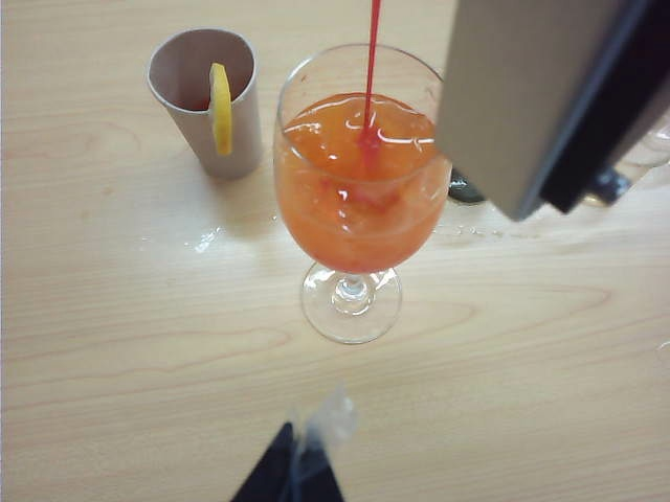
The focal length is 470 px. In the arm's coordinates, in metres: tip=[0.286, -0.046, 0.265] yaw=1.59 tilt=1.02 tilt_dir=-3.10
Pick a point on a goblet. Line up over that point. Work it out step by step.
Goblet: pixel (357, 189)
Where the gripper would land: (338, 495)
Offset right in the picture ≈ 0.011 m
Offset up in the picture ≈ 0.090 m
Picture right, in the arm's axes = (cos(yaw), sin(yaw)) = (cos(1.59), sin(1.59)) = (-0.019, 1.000)
Picture up, in the arm's axes = (-sin(yaw), cos(yaw)) = (-1.000, -0.019)
Move = offset right × picture right + offset up × picture up = 0.011 × (-0.019, 1.000) + 0.090 × (-1.000, -0.019) = (-0.090, 0.009) m
Target = tip + move = (0.286, -0.046) + (-0.090, 0.009) = (0.196, -0.037) m
Distance to move = √((-0.090)² + 0.009²) = 0.090 m
Lined up already (within 0.02 m)? 0.090 ≥ 0.02, so no
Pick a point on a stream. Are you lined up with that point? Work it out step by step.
Stream: pixel (373, 52)
Where the gripper would land: (338, 495)
Offset right in the picture ≈ 0.017 m
Offset up in the picture ≈ 0.147 m
Picture right, in the arm's axes = (cos(yaw), sin(yaw)) = (cos(1.59), sin(1.59)) = (-0.019, 1.000)
Picture up, in the arm's axes = (-sin(yaw), cos(yaw)) = (-1.000, -0.019)
Move = offset right × picture right + offset up × picture up = 0.017 × (-0.019, 1.000) + 0.147 × (-1.000, -0.019) = (-0.147, 0.014) m
Target = tip + move = (0.286, -0.046) + (-0.147, 0.014) = (0.139, -0.032) m
Distance to move = √((-0.147)² + 0.014²) = 0.148 m
Lined up (within 0.02 m)? 0.148 ≥ 0.02, so no
